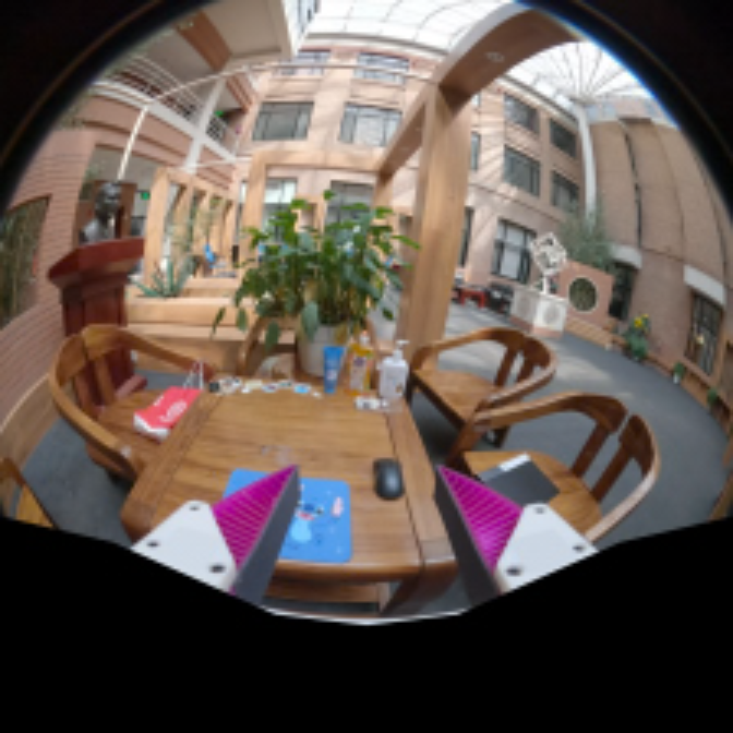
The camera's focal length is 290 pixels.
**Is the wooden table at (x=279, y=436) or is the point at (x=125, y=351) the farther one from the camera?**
the point at (x=125, y=351)

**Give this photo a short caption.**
Gripper at a wooden table in an atrium

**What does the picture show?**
A gripper reaches over a wooden table with a mouse, a blue mat, bottles and stickers or small items on it, surrounded by wooden chairs and plants in a bright atrium.

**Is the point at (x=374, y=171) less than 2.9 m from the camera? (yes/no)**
no

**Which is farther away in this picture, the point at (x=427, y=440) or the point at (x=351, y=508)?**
the point at (x=427, y=440)

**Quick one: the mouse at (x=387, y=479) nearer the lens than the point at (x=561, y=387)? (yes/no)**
yes

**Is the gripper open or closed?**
It's open

